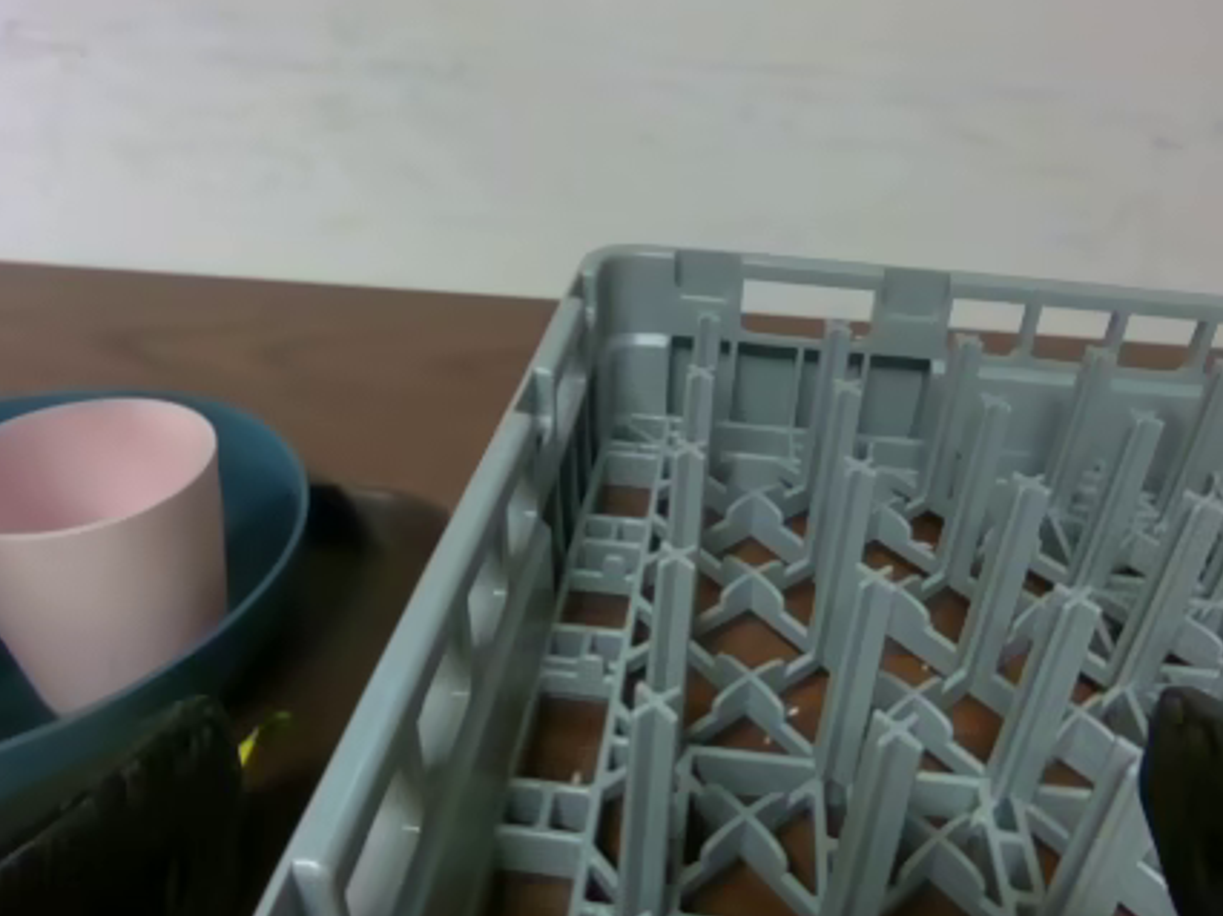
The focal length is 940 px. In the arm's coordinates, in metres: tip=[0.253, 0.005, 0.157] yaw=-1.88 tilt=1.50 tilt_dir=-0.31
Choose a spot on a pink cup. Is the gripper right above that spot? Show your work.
Pink cup: at (67, 503)
Where the gripper would land: below the image
Error right in the image: about -0.190 m
Error up in the image: about 0.180 m
Image right, in the arm's axes = (cos(yaw), sin(yaw)) = (cos(-1.88), sin(-1.88)) = (-0.304, -0.953)
Image up, in the arm's axes = (-sin(yaw), cos(yaw)) = (0.953, -0.304)
Move = error right * image right + error up * image up = -0.190 * (-0.304, -0.953) + 0.180 * (0.953, -0.304) = (0.229, 0.126) m
New position = tip + move = (0.253, 0.005) + (0.229, 0.126) = (0.482, 0.131) m
Distance to move = sqrt(0.229^2 + 0.126^2) = 0.261 m
Lined up (within 0.02 m)? 0.261 >= 0.02, so no
